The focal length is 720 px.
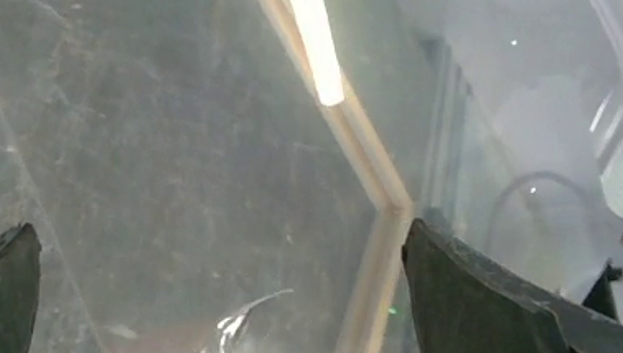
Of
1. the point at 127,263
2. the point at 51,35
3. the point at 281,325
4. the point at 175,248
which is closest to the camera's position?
the point at 51,35

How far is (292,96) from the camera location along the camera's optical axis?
47.6 cm

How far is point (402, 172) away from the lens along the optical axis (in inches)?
24.24

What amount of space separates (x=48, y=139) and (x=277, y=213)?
0.580ft

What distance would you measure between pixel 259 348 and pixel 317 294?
0.240 feet

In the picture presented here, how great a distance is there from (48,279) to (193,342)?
96 mm

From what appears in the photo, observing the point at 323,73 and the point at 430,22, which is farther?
the point at 430,22

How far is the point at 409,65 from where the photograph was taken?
66.8cm

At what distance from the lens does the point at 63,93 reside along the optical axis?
0.302 m

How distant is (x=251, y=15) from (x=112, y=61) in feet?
0.449

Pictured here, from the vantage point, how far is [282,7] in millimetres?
481

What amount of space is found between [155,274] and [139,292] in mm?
14

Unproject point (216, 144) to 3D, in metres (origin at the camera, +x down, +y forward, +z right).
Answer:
(-0.018, 0.394, -0.053)

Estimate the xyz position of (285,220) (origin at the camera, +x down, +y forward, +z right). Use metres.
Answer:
(0.027, 0.446, -0.017)

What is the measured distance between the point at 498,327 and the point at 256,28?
36.8cm

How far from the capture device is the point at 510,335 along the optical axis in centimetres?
9.9

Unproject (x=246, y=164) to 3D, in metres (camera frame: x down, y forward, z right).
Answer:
(-0.007, 0.418, -0.039)

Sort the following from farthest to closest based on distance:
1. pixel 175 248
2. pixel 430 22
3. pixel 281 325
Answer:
pixel 430 22 > pixel 281 325 > pixel 175 248

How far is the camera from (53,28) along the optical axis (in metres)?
0.302

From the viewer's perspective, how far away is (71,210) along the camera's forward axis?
297 millimetres

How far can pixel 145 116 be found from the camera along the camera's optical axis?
0.346 meters

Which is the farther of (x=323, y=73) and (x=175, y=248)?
(x=323, y=73)
